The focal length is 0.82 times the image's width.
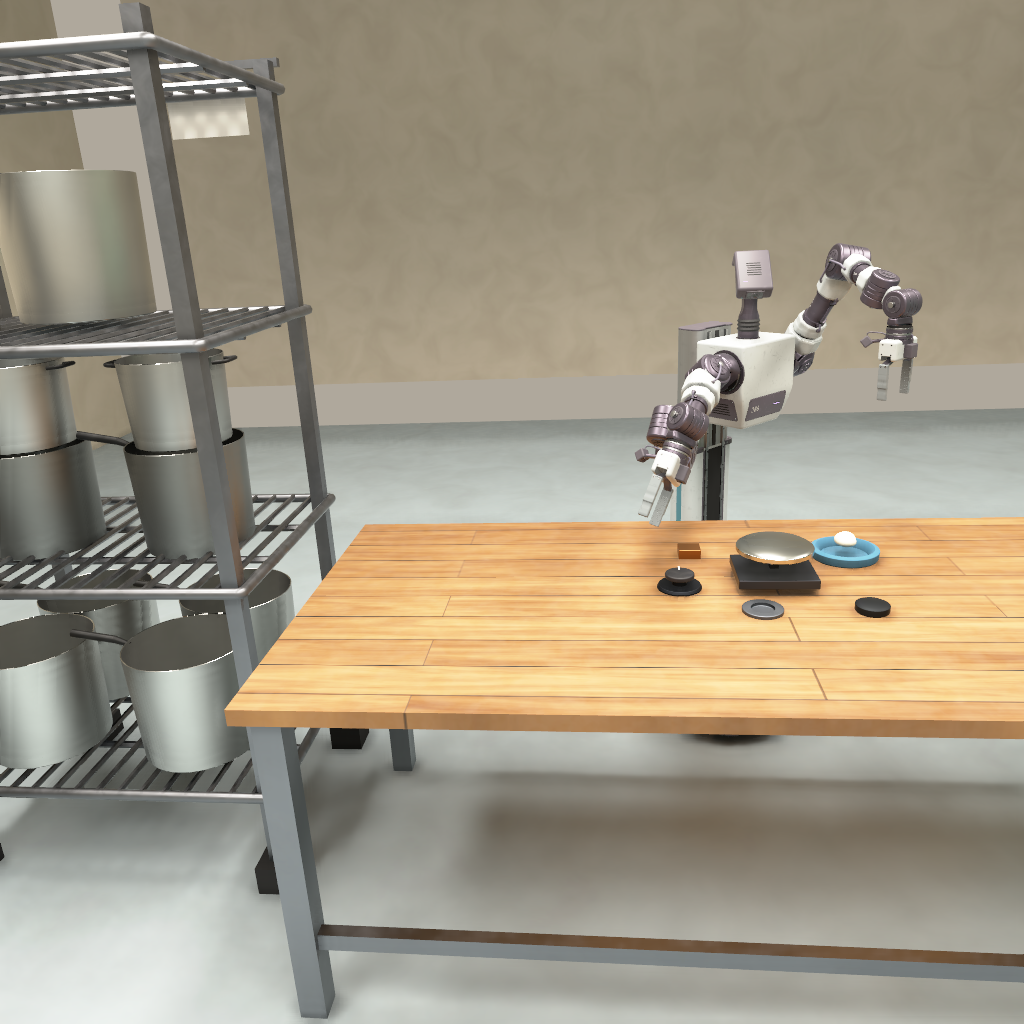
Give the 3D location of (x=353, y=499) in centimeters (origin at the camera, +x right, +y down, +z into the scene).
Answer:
(-99.9, -7.9, 537.4)

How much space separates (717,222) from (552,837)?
23.905 feet

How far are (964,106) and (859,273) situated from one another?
7097mm

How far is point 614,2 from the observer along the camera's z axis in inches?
307.22

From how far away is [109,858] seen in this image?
7.832ft

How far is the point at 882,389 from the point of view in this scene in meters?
2.183

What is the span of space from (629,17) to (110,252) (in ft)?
23.895

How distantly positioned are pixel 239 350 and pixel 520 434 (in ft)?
13.441

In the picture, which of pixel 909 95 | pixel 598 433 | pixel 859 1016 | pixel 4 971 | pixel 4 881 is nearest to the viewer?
pixel 859 1016

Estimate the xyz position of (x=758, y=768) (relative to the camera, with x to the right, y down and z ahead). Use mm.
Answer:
(759, 790, 2624)

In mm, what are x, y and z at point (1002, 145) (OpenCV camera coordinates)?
(4528, -3383, 7868)

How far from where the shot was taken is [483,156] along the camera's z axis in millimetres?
8354

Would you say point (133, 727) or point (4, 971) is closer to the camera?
point (4, 971)

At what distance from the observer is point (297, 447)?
6.704 metres

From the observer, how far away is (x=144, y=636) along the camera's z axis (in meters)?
2.292

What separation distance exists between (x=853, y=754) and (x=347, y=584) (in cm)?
167.9

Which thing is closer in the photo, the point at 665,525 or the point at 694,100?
the point at 665,525

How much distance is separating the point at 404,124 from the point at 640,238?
8.414ft

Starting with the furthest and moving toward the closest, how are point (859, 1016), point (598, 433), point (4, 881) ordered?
point (598, 433)
point (4, 881)
point (859, 1016)

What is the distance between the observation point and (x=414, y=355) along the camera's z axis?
29.794 ft

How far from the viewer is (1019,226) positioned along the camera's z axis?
8078mm

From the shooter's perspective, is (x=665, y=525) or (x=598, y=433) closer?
(x=665, y=525)

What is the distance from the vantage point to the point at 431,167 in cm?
843.7
